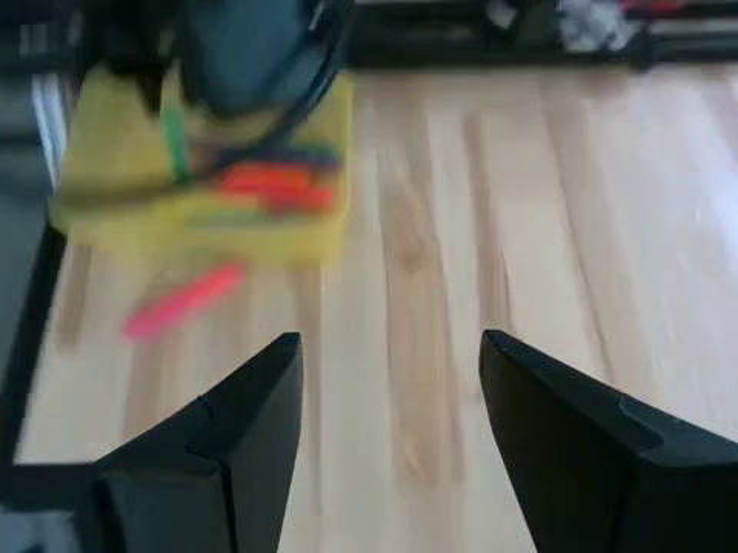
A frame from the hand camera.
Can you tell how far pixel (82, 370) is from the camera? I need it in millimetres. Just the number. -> 326
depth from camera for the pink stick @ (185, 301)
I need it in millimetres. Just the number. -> 346
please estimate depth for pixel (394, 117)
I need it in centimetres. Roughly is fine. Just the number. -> 42
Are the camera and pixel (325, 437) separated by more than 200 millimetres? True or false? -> True.
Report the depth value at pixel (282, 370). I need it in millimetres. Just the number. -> 85
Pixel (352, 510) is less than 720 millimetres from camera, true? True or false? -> True.
